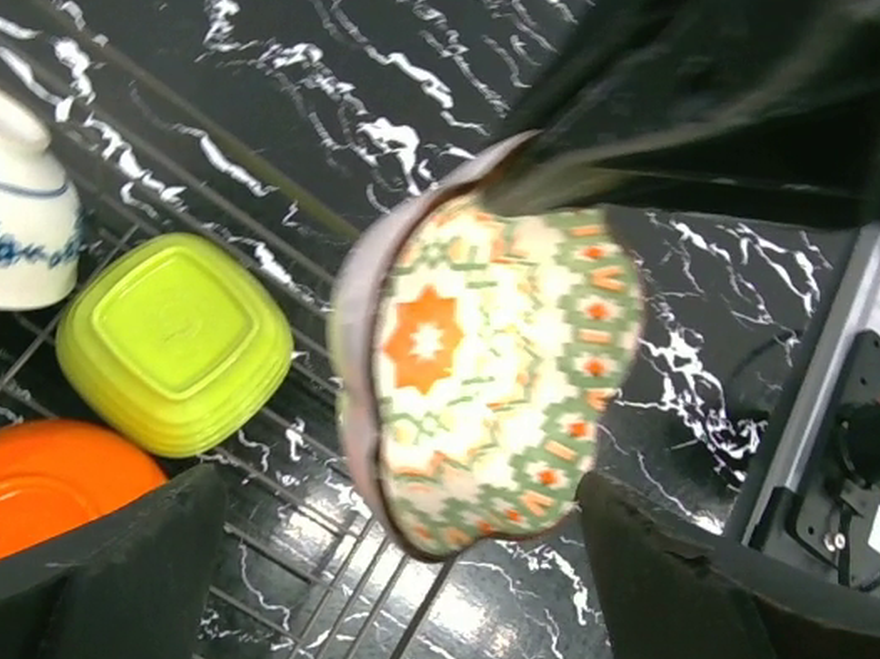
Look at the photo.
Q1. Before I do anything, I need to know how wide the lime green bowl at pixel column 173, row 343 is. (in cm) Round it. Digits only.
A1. 9

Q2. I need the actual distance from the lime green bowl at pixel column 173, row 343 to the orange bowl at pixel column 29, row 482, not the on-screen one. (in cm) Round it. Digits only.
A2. 8

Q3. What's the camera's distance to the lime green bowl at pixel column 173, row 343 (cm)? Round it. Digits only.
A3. 29

